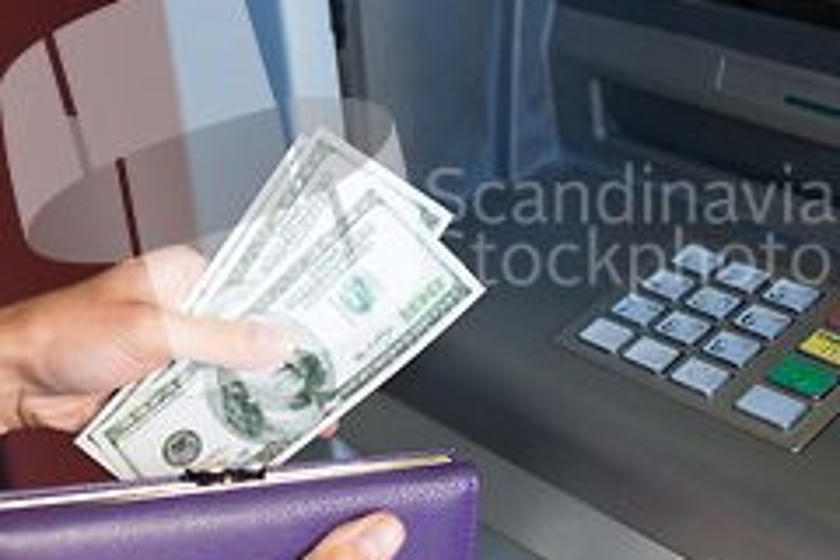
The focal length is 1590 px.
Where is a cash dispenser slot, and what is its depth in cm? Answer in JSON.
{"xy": [796, 166], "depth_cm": 65.2}
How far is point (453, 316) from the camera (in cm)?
61.7
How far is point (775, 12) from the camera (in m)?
0.640
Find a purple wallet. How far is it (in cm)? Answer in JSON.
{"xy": [222, 551], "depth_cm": 54.0}
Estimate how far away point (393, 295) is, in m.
0.627
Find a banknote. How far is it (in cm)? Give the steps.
Pixel: (334, 337)
Opposite edges: (120, 474), (439, 243)
Size in pixels = √((439 - 120)² + (474 - 243)²) = 394 px
Physical size ≈ 15.9 cm
Distance = focal length · physical size / size in pixels = 1590 · 15.9 / 394 = 64.2 cm
